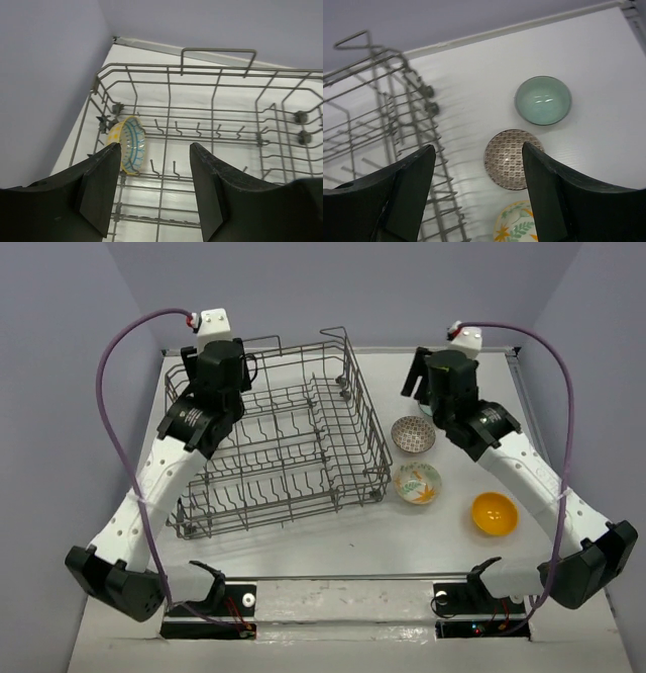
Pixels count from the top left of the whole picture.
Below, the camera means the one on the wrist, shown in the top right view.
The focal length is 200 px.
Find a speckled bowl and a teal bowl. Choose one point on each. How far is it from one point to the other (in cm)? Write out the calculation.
Speckled bowl: pixel (513, 158), depth ≈ 43.1 cm
Teal bowl: pixel (543, 100), depth ≈ 44.2 cm
Gap in the image plane ≈ 14.3 cm
Depth gap = 44.2 - 43.1 = 1.1 cm
Straight-line distance = √(gap in the image plane² + depth gap²) = √(14.3² + 1.1²) = 14.3 cm
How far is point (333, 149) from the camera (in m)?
0.50
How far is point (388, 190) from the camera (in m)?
0.08
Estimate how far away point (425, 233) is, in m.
0.40
